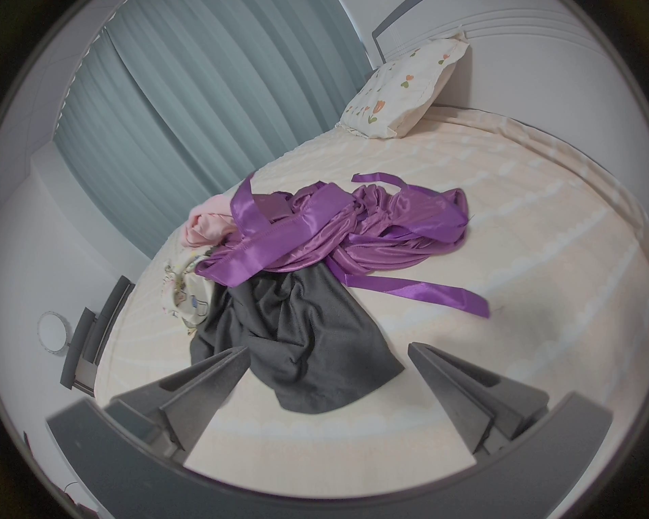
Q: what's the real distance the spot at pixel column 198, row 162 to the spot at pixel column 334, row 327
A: 1.770 m
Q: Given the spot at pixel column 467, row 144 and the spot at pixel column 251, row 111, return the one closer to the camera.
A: the spot at pixel column 467, row 144
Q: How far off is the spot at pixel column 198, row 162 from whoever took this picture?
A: 1.207 m
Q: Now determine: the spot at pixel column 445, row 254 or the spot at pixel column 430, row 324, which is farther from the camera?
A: the spot at pixel column 445, row 254
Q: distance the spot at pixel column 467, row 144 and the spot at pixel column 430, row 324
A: 0.386 m
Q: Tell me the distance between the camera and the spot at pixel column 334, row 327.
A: 0.158 m
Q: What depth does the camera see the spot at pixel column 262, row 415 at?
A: 0.130 m
